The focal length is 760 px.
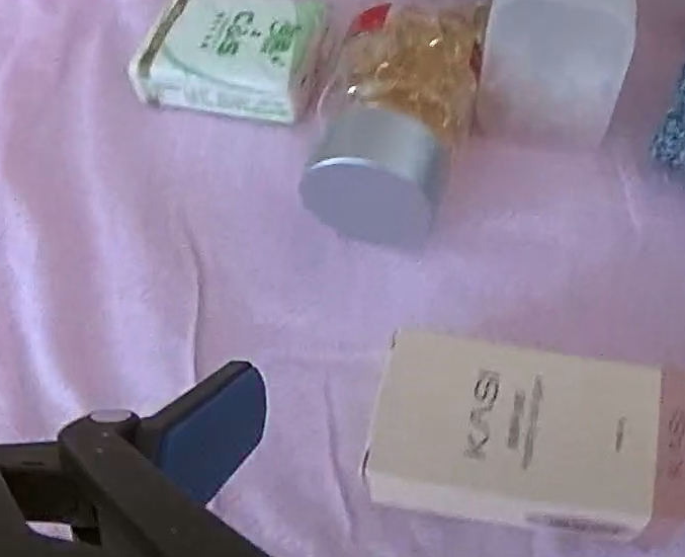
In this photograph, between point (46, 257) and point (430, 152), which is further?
point (46, 257)

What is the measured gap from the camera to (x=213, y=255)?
0.23 metres

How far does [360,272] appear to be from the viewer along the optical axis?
22.5 centimetres

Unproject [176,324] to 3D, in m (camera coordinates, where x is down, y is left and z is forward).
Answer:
(0.014, 0.049, 0.220)

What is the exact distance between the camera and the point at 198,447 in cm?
12.1

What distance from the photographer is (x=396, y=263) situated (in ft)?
0.74

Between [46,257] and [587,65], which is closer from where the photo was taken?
[587,65]

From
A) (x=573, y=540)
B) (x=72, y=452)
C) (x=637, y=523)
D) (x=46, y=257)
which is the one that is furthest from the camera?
(x=46, y=257)

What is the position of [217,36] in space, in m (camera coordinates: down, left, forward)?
(-0.082, 0.046, 0.252)

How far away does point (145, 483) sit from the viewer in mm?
88

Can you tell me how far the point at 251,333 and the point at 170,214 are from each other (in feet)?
0.17

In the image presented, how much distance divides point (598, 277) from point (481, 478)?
8.0 cm

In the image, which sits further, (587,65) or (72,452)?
(587,65)

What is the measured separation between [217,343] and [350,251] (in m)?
0.05

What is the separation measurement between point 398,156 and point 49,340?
120 mm

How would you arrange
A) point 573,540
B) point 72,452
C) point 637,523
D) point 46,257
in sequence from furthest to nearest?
point 46,257, point 573,540, point 637,523, point 72,452

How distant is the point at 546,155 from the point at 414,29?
0.06 meters

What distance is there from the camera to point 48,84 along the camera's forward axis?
10.76 inches

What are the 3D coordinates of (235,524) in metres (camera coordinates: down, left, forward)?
(0.064, 0.030, 0.189)

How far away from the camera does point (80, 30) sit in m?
0.29

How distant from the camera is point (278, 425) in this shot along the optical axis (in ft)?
0.67

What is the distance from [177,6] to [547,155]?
0.479 ft

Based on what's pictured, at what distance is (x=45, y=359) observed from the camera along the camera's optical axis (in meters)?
0.22
